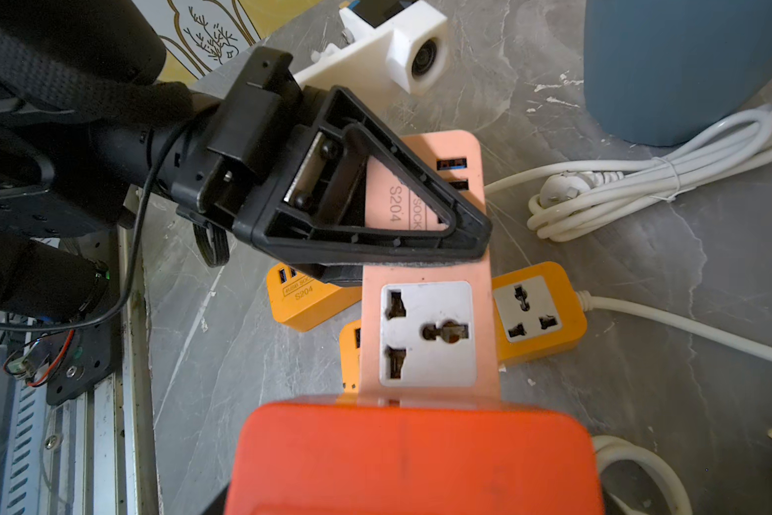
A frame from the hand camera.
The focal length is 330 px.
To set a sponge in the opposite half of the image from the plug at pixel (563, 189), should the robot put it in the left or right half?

left

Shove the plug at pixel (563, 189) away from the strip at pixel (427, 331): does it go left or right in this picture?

right

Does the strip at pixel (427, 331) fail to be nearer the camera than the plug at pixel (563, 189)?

no

